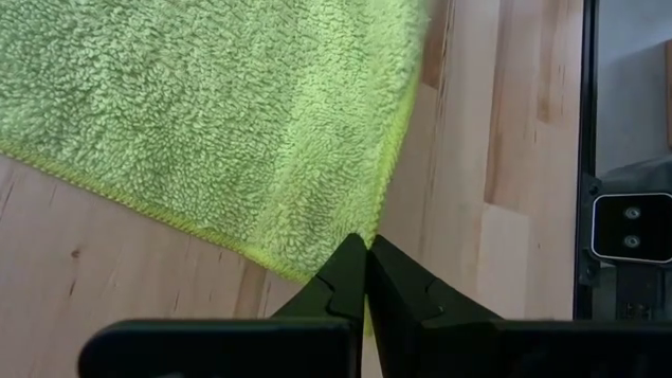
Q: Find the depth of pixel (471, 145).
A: Around 0.203 metres.
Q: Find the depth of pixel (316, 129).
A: Around 0.153 metres.
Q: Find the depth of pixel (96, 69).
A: Around 0.122 metres.
